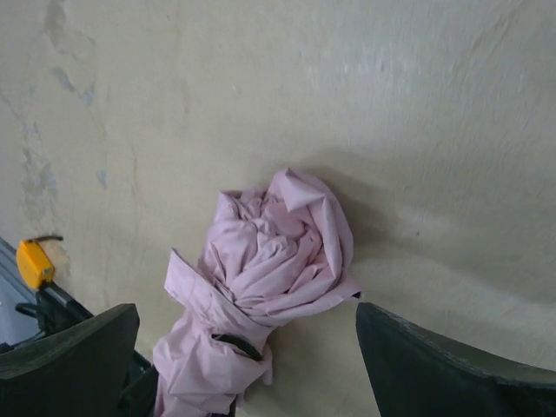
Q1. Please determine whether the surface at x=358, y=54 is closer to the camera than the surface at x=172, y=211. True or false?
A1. true

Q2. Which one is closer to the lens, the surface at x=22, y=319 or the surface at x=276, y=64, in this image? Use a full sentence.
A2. Of the surface at x=22, y=319 and the surface at x=276, y=64, the lower depth value goes to the surface at x=276, y=64.

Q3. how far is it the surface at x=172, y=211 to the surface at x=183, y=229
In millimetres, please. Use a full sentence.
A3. The estimated distance from the surface at x=183, y=229 to the surface at x=172, y=211 is 17 millimeters.

